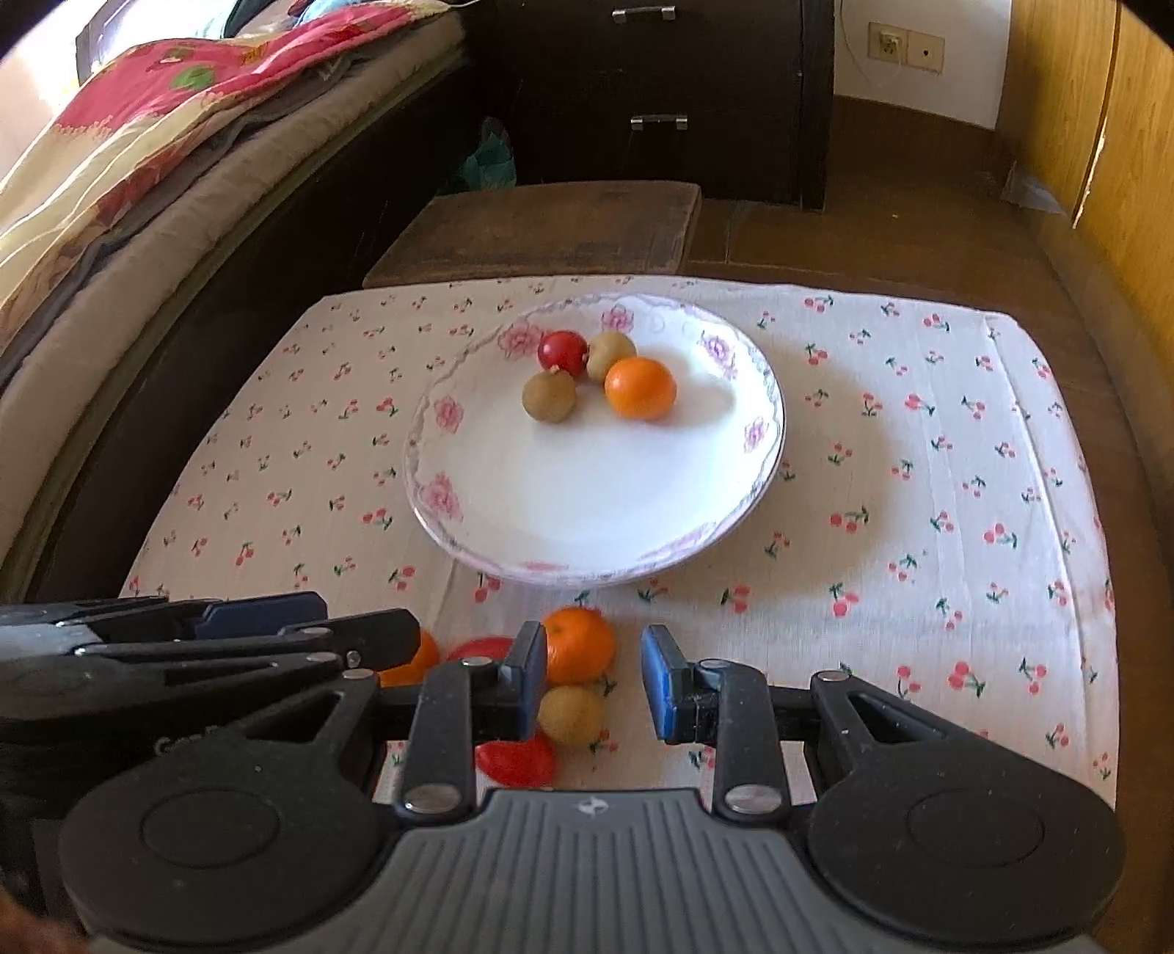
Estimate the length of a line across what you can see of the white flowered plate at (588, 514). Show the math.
Physical size ≈ 18.3 cm
Edge pixels: (405, 464), (785, 416)
Size in the image = √((785 − 405)² + (464 − 416)²) = 383 px
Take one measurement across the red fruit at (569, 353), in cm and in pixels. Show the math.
Physical size ≈ 2.9 cm
Edge pixels: (538, 344), (587, 358)
Size in the image = √((587 − 538)² + (358 − 344)²) = 51 px
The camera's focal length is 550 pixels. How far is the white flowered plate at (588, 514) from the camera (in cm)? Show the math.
Distance = focal length × physical size ÷ size in the image = 550 × 18.3 ÷ 383 = 26.3 cm
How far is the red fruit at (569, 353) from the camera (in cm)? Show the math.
Distance = focal length × physical size ÷ size in the image = 550 × 2.9 ÷ 51 = 31.3 cm
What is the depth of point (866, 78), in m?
0.791
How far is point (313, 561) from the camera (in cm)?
27.6
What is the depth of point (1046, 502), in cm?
21.4
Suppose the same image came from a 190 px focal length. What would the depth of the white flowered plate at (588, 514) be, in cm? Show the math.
Distance = focal length × physical size ÷ size in the image = 190 × 18.3 ÷ 383 = 9.1 cm
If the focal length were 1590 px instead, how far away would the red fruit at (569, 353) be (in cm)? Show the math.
Distance = focal length × physical size ÷ size in the image = 1590 × 2.9 ÷ 51 = 90.4 cm
